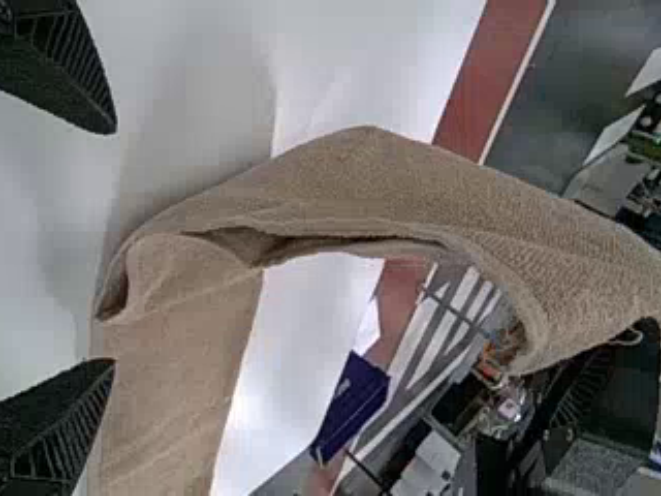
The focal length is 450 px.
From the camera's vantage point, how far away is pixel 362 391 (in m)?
2.373

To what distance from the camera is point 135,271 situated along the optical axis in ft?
0.971

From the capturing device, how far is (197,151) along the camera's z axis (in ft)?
1.041

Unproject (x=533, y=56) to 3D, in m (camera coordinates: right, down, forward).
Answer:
(1.284, -1.215, 2.929)

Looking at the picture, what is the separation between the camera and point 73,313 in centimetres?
31.1

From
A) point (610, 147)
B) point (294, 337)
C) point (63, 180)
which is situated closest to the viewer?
point (63, 180)

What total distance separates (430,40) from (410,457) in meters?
8.830

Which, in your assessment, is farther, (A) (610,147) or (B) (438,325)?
(A) (610,147)

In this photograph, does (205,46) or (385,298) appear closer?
(205,46)

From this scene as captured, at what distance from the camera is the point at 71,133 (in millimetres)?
239

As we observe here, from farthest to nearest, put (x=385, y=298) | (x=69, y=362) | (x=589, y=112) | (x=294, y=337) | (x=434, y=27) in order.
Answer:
(x=589, y=112) → (x=385, y=298) → (x=294, y=337) → (x=434, y=27) → (x=69, y=362)

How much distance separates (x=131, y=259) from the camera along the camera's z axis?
28.7 cm

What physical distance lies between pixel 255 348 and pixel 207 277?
231mm

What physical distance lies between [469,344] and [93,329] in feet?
24.982

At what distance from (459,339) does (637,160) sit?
4.619 meters

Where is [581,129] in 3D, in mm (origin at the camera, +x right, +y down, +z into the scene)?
(2638, -1258, 4921)

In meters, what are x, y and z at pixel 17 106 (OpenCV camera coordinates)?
(-0.158, -0.072, 0.212)

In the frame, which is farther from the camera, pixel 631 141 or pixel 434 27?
pixel 631 141

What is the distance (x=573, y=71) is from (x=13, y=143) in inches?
166.01

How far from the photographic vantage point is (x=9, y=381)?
0.300 meters

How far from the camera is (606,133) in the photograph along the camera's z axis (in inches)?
235.00

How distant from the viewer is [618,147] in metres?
7.254

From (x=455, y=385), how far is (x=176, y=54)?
939.2cm
